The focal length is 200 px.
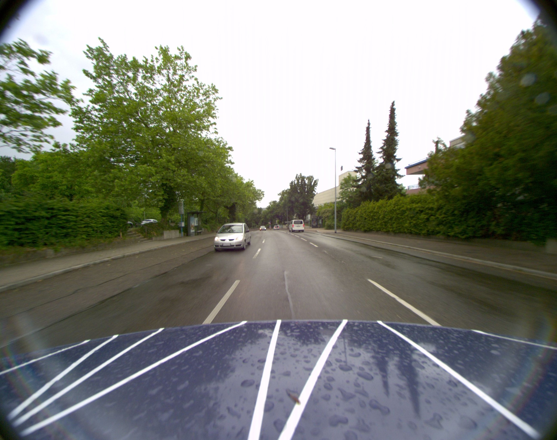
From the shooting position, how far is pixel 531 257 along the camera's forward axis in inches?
284

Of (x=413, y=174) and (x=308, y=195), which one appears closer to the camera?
(x=413, y=174)

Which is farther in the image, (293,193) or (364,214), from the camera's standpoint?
(293,193)

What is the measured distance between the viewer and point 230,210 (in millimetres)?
44100

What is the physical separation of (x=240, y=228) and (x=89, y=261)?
6.97m

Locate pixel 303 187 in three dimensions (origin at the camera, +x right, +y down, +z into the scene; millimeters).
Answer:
(7096, -10255, 58561)

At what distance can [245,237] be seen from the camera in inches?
446

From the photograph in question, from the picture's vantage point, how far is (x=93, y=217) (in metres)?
10.3

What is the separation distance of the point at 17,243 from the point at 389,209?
21.3m

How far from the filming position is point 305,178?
189ft

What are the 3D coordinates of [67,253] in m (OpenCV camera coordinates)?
(-9.41, 1.38, 8.66)

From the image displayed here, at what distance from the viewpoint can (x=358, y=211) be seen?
2243 centimetres

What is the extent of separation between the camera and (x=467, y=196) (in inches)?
378

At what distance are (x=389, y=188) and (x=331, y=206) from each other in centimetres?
2220

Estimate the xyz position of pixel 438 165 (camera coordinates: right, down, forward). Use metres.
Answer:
(6.99, -2.50, 8.58)

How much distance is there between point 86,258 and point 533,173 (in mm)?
17183

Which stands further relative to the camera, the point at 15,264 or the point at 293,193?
the point at 293,193

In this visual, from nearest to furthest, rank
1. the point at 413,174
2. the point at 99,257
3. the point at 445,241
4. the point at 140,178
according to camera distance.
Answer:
the point at 99,257 → the point at 445,241 → the point at 140,178 → the point at 413,174

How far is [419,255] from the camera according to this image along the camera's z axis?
887 cm

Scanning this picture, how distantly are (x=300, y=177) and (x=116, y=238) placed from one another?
1899 inches

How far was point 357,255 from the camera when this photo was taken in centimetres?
900

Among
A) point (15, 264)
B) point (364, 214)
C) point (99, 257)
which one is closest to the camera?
point (15, 264)

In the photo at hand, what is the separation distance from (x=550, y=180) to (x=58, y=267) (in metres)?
16.5
